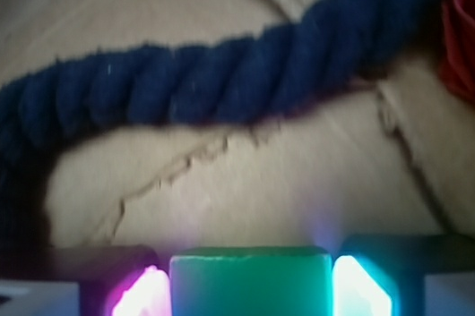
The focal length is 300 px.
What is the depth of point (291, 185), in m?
0.069
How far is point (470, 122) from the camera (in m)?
0.065
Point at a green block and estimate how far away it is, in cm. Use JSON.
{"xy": [253, 306], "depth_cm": 6.1}
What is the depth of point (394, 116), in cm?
6.8
